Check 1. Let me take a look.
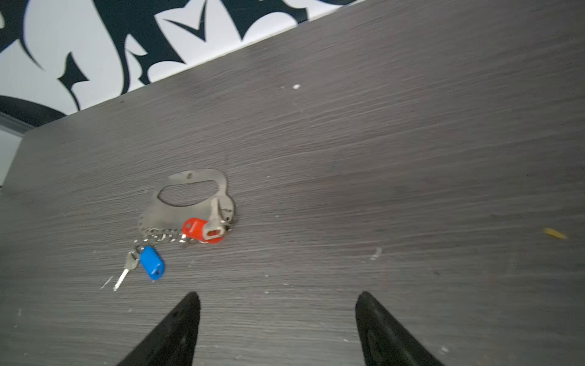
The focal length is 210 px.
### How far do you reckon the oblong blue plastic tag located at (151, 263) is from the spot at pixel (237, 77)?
27.9cm

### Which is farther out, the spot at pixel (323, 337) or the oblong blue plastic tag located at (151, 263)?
The oblong blue plastic tag located at (151, 263)

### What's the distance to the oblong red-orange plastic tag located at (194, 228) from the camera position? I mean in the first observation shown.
23.2cm

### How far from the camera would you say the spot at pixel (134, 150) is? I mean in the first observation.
35.4cm

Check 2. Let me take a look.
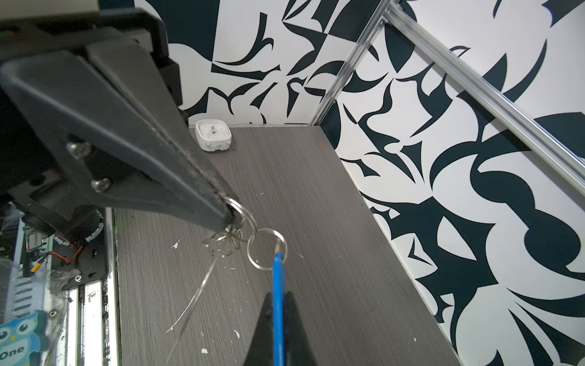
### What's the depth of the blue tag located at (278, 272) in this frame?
8.7cm

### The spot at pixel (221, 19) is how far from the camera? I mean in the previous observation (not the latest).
33.7cm

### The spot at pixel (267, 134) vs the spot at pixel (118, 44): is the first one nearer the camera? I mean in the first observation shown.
Yes

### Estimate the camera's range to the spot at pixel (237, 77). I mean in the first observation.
32.8cm

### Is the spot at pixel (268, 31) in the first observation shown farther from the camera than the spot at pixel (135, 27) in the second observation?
Yes

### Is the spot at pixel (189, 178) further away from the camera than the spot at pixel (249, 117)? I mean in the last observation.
No

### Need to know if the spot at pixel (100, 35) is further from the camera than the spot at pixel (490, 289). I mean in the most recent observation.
No

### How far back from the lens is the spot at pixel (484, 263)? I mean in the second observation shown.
50.6cm

